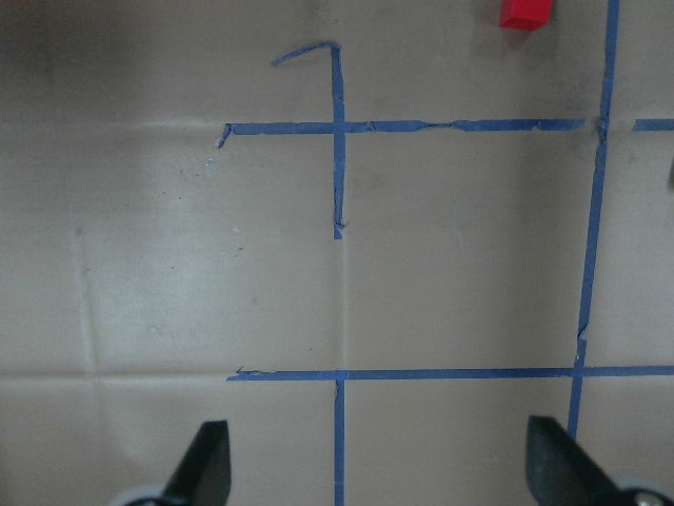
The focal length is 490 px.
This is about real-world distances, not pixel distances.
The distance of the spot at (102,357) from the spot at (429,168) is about 369 millimeters.
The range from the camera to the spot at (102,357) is 489 millimeters.
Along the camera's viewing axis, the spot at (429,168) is 450 millimeters out.
